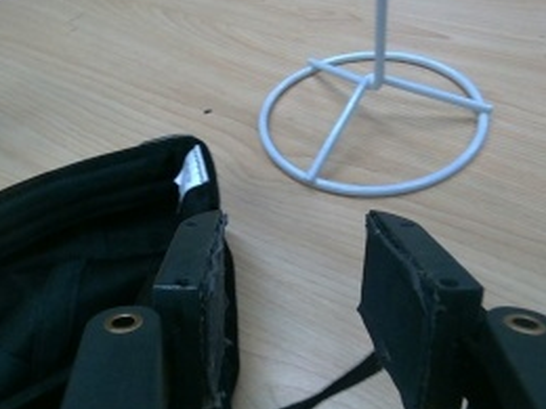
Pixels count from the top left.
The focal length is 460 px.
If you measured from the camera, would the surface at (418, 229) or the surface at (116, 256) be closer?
The surface at (418, 229) is in front.

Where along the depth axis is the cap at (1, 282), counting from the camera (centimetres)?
Looks like 22.4 cm.

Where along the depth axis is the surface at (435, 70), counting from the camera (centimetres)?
That's 30.9 cm.

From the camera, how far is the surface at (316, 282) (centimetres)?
About 21.5 cm.

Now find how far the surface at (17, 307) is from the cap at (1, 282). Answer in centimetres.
Just about 3.9 cm.

